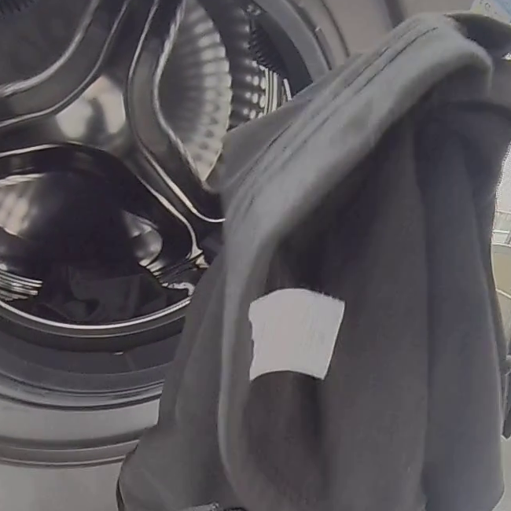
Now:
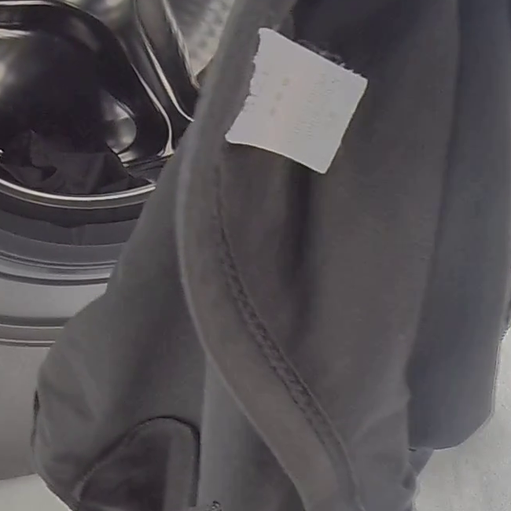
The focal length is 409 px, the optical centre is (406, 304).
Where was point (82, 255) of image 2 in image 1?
[138, 378]
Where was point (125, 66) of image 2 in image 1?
[137, 184]
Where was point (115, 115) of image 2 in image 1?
[139, 230]
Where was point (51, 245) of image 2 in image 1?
[109, 374]
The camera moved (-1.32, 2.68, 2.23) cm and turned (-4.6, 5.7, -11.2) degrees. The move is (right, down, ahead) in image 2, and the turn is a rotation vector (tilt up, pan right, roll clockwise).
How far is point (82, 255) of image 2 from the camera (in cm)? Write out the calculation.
Same point in image 1: (138, 378)
Lens distortion: too large to triangulate
Depth by eye ≈ 25.0 cm
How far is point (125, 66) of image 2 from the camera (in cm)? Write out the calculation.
Same point in image 1: (137, 184)
Lens distortion: too large to triangulate
Depth by eye ≈ 38.9 cm
